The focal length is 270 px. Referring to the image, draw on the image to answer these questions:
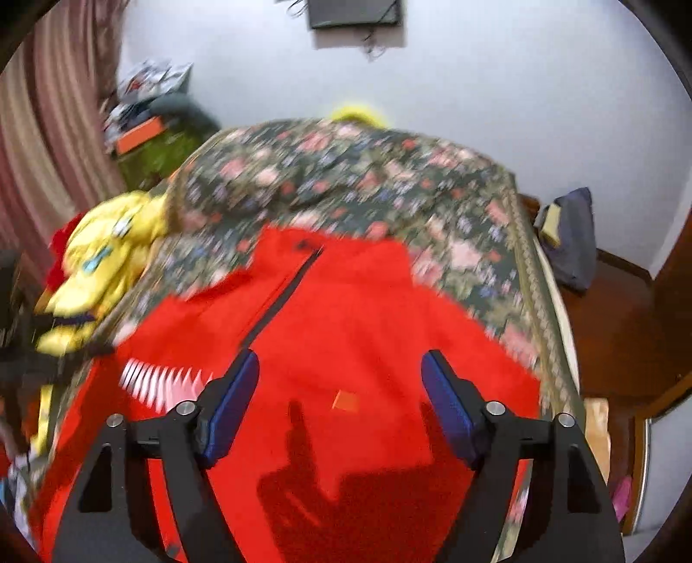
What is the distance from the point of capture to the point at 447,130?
97.3cm

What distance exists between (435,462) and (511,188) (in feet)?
1.836

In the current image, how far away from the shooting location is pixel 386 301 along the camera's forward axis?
0.219m

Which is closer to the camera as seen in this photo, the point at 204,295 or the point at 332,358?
the point at 332,358

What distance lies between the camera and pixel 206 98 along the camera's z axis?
1.146 metres

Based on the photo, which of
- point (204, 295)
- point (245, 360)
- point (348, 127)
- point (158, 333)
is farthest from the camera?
point (348, 127)

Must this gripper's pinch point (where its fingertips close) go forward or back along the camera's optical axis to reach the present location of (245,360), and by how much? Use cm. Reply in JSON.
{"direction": "back", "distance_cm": 3.0}

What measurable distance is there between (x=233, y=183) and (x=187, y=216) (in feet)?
0.360

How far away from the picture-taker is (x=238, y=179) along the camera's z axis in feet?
1.369

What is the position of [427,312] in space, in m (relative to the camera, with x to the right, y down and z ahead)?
(0.075, 0.022, 0.214)

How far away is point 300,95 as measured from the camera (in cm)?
105.5

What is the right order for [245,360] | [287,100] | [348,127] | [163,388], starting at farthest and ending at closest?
1. [287,100]
2. [348,127]
3. [163,388]
4. [245,360]

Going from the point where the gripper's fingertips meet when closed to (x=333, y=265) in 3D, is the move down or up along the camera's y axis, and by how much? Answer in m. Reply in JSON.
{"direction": "up", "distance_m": 0.058}

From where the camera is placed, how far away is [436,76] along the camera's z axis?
80.2cm

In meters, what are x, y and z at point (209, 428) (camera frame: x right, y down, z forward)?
(-0.037, 0.041, 0.063)

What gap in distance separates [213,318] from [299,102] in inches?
49.24

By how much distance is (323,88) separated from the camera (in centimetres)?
99.8

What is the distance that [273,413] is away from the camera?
164 millimetres

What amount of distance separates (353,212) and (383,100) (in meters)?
0.962

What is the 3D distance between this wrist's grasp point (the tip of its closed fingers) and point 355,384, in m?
0.055

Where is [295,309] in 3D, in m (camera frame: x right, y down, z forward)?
(-0.036, 0.019, 0.221)

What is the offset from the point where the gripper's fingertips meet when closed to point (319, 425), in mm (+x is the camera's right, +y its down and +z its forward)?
(-13, 54, 28)

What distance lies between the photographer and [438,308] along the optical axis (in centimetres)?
21.6

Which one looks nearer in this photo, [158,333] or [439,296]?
[439,296]

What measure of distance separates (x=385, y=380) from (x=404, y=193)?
287mm

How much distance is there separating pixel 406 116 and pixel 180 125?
4.009 ft

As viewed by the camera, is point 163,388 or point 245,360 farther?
point 163,388
